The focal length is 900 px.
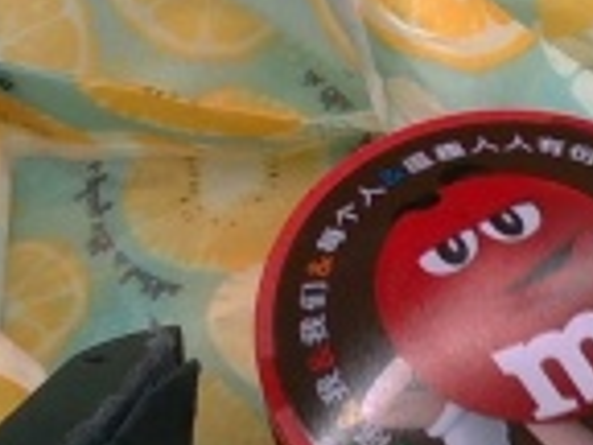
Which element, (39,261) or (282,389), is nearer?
(282,389)

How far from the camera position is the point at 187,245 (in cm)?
20.4

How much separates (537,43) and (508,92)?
0.44 inches

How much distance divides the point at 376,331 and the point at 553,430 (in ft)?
0.077

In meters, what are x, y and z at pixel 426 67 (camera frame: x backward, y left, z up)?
(-0.147, -0.021, 0.025)

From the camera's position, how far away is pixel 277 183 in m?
0.208

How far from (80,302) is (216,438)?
0.046 m

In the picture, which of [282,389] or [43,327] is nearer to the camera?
[282,389]

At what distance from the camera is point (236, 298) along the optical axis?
7.70 inches

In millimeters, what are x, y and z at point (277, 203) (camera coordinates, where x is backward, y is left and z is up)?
(-206, 3, 4)

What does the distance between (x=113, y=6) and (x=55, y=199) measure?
4.5 centimetres

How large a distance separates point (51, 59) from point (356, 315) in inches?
5.14

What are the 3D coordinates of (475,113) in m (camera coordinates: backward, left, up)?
(-0.125, -0.025, 0.015)

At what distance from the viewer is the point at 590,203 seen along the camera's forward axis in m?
0.111

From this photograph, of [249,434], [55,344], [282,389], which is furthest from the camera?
[55,344]

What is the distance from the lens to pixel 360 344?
0.340 feet

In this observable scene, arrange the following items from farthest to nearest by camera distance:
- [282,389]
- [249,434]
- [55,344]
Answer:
1. [55,344]
2. [249,434]
3. [282,389]

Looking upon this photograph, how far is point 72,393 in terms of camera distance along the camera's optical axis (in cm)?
8.3

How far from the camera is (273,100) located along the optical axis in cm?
22.1

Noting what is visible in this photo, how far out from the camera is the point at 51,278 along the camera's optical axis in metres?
0.204

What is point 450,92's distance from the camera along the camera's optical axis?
14.8 centimetres
